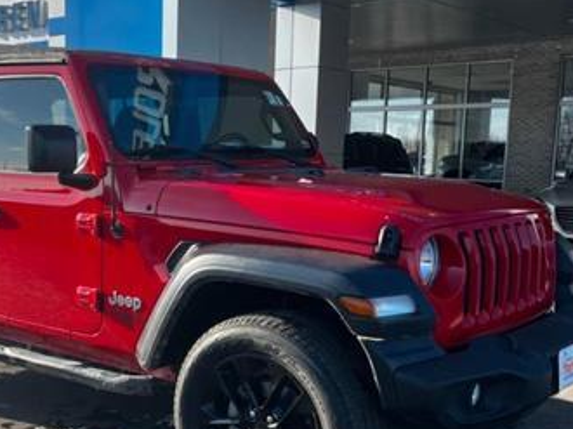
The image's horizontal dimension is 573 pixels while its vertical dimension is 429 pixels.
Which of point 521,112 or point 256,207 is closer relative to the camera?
point 256,207

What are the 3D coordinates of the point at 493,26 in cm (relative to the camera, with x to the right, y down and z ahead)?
(414, -375, 1838)

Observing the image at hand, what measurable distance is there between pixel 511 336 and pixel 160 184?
1.61m

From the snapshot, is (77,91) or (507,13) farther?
(507,13)

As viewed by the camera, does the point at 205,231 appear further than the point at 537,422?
No

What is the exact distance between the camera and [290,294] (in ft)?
11.7

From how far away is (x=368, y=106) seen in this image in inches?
927

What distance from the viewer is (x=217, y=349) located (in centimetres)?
347

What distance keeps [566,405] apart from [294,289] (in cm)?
296

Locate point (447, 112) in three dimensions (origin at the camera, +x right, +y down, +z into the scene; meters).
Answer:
(3.94, -2.51, 22.30)

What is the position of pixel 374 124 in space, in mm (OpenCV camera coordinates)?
(2266, -2338, 23387)

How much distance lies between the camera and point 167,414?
4938 mm

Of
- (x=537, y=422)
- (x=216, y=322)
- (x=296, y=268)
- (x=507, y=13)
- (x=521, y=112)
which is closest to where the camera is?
(x=296, y=268)

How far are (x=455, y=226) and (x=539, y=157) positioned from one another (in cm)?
1800

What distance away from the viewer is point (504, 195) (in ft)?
13.8

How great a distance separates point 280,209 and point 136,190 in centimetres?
76

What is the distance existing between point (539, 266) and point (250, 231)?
1385mm

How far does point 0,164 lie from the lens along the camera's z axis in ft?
14.6

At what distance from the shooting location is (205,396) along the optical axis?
358 cm

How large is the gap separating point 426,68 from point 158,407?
18.7 m

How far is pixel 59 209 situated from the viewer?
4098 millimetres

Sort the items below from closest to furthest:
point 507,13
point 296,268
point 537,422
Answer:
point 296,268 < point 537,422 < point 507,13

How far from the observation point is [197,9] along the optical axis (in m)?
10.2
